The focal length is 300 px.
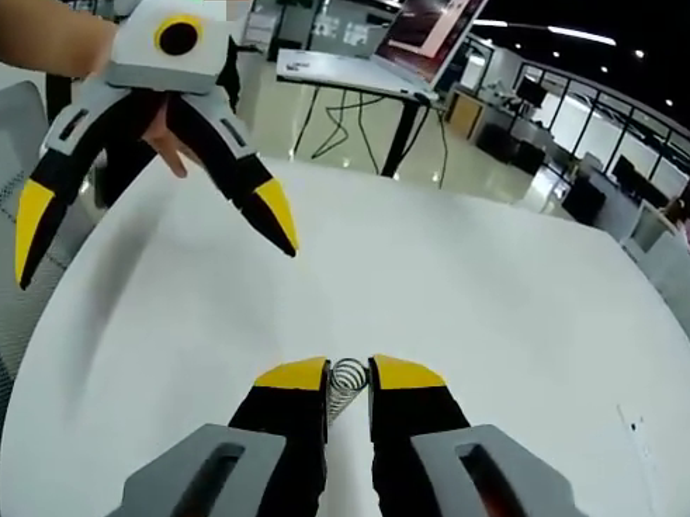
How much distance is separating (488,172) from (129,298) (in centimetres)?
413.9

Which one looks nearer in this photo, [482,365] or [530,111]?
[482,365]

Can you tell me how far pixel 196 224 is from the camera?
280 mm

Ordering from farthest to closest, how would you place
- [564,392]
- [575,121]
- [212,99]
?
[575,121] → [564,392] → [212,99]

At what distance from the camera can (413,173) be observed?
2.71 meters

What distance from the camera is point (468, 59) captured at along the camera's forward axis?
14.416ft

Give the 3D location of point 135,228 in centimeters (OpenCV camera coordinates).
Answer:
(-21.2, -2.6, 24.8)

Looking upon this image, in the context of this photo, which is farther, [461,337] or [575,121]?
[575,121]

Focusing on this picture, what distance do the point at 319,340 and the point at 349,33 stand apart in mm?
5468

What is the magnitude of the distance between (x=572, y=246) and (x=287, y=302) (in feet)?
2.01

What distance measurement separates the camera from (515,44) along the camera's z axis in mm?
4083

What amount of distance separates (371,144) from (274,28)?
354.0 cm

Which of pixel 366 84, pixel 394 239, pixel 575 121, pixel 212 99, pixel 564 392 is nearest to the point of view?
pixel 212 99

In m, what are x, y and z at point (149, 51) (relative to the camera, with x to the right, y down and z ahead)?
(-0.100, -0.103, 0.099)

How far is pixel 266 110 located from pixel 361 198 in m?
3.00

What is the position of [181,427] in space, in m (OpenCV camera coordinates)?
(-0.097, 0.106, 0.140)

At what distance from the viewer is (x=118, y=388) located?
13.9 cm

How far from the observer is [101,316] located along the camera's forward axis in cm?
16.9

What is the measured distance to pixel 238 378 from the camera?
0.586 feet

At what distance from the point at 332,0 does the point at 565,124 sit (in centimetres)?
472.5

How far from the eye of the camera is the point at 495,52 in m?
4.22

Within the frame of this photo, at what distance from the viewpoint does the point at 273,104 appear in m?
3.00

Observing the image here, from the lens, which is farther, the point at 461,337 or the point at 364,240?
the point at 364,240
